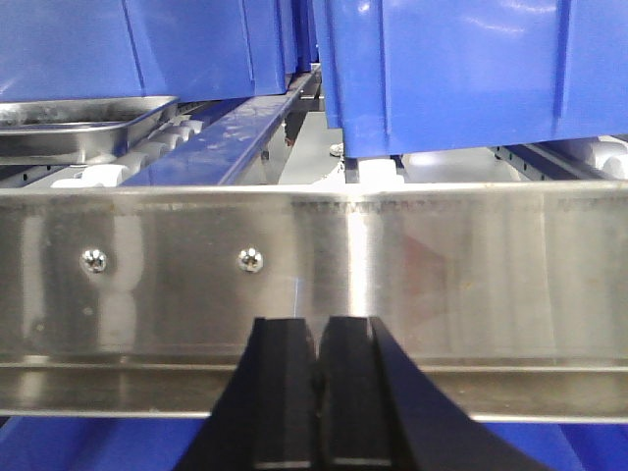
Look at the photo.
- Any idea how far pixel 474,452 is from pixel 422,137? Give it in m.
- around 0.281 m
- Could you estimate how far pixel 194,214 is from the camera? Give it in m.
- around 0.188 m
- Pick the farther one: pixel 38,411 or pixel 422,137.
- pixel 422,137
- Work out how far pixel 343,105 is from the camera's viewpoint. Give it in m.
- around 0.326 m
- Can you estimate how far pixel 343,105 is from pixel 38,411? Give it in m.
- around 0.240 m
- Who is nearer to the camera, pixel 474,452 or pixel 533,405?
- pixel 474,452
- How far from the camera would you say pixel 517,255 is? Give it in m.
- around 0.188 m
